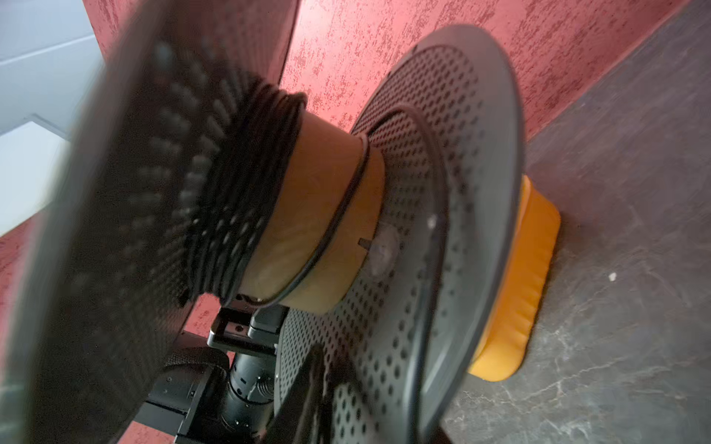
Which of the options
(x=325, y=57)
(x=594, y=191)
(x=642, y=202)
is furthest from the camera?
(x=325, y=57)

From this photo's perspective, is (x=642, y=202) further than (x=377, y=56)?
No

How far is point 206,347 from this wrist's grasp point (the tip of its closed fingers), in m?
0.211

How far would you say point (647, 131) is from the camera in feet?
0.858

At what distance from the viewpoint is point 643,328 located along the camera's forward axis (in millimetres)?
195

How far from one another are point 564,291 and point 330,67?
48.4 cm

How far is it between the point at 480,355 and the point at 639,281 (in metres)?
0.145

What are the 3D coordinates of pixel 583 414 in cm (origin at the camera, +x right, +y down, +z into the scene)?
(18.9, 15.2, 20.4)

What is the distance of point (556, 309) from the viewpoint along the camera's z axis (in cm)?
26.0

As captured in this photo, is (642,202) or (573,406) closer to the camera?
(573,406)

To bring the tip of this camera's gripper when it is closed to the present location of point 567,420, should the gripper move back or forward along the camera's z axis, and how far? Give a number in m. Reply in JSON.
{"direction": "forward", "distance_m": 0.117}

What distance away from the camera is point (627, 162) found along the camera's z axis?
265 mm

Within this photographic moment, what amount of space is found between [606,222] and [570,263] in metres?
0.051

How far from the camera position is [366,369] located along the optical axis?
0.070m

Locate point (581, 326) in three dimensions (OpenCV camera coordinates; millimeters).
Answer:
(215, 98, 234)

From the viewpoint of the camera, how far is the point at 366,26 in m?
0.419

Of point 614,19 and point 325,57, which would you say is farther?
point 325,57

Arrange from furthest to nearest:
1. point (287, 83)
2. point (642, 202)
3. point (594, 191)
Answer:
point (287, 83) > point (594, 191) > point (642, 202)

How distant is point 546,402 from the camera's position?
0.758 feet

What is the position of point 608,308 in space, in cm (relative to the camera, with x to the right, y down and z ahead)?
(22.8, 7.7, 22.1)

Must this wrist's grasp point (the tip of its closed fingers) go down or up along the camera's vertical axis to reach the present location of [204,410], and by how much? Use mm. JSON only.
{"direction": "down", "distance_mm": 117}

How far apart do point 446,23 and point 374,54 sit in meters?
0.122

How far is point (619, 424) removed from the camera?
18.3cm

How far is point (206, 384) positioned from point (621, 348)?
351 millimetres

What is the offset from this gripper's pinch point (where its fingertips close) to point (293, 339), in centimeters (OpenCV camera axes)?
(-2.9, 0.9, 3.4)

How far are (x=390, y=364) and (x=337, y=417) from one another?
0.028 m

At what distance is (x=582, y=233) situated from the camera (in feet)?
0.900
